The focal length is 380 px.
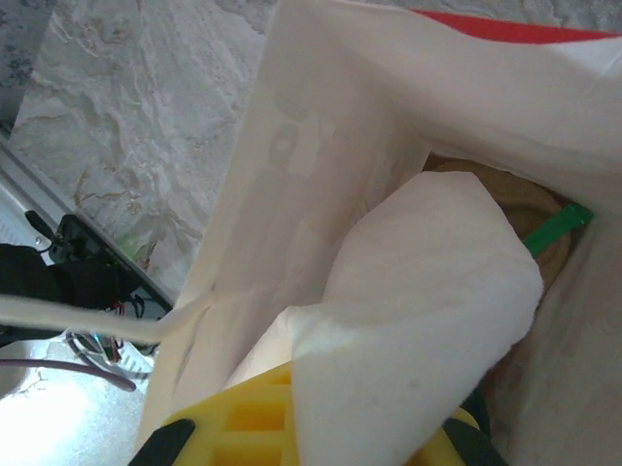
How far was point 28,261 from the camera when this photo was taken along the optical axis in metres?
0.347

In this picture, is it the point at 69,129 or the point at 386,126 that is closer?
the point at 386,126

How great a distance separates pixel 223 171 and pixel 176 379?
1.027 ft

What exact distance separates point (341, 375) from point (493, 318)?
0.031m

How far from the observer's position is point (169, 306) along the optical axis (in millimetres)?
426

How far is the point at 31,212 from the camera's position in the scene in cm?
46.4

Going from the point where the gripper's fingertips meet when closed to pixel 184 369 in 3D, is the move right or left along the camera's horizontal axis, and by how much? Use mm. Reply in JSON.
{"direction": "left", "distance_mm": 34}

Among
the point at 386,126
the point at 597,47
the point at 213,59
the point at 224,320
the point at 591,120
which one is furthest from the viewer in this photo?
the point at 213,59

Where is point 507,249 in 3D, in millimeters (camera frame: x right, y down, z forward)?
(43, 3, 83)

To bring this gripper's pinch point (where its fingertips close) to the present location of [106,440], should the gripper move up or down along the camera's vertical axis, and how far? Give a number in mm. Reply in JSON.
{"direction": "down", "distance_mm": 232}

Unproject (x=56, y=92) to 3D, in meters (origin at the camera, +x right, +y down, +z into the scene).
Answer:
(-0.319, -0.176, 0.469)

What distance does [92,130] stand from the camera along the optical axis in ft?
1.479

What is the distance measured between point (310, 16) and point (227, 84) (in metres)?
0.331

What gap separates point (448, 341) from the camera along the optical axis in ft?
0.223

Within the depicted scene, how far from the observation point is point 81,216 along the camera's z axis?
47.0 centimetres

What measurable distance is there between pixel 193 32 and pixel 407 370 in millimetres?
419

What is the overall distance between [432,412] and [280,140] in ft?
0.212

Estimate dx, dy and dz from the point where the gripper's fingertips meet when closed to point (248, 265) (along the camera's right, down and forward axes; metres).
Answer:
(-0.018, -0.027, 0.009)

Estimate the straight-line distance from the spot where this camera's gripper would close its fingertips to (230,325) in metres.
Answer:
0.030

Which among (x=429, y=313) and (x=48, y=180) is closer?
(x=429, y=313)

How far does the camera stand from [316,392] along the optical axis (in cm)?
6.7

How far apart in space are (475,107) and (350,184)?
0.181 ft

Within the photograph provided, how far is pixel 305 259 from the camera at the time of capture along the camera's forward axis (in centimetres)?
13.6

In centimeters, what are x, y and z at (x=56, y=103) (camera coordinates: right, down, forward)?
(-32.0, -16.3, 47.1)

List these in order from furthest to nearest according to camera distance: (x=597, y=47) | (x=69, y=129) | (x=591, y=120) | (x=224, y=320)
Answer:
(x=69, y=129) > (x=224, y=320) > (x=591, y=120) > (x=597, y=47)

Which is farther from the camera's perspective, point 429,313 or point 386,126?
point 386,126

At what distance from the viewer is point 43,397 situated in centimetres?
52.7
